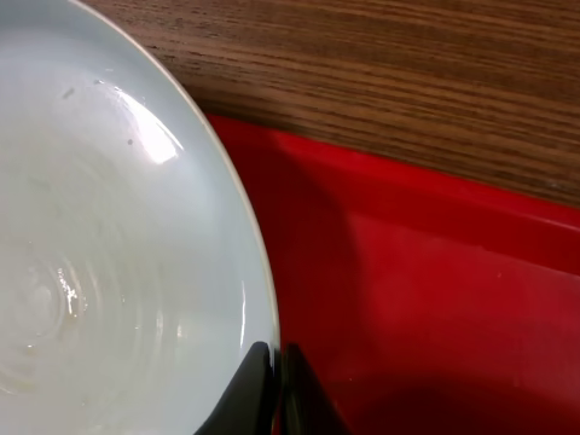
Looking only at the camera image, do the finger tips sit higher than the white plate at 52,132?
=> no
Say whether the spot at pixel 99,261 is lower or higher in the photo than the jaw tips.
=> higher
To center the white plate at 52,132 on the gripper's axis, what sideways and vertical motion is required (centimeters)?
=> 6.6 centimeters left, 4.6 centimeters up
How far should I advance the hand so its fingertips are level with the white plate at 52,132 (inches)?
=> 1.7 inches
